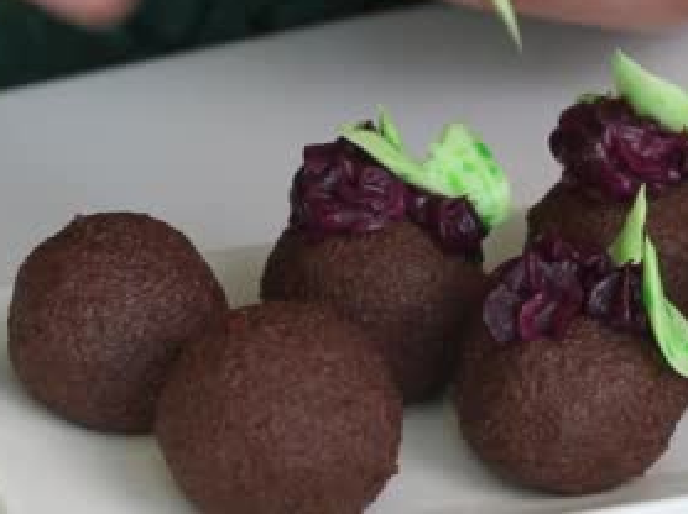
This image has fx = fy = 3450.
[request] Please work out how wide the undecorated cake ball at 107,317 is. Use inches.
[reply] approximately 1.7 in
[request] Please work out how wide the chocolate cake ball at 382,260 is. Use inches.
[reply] approximately 1.8 in
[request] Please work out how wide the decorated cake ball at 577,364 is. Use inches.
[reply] approximately 1.7 in
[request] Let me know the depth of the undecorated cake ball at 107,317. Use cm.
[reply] approximately 67.1 cm
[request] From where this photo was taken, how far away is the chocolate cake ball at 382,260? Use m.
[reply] approximately 0.687 m
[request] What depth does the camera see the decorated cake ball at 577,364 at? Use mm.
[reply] approximately 654 mm
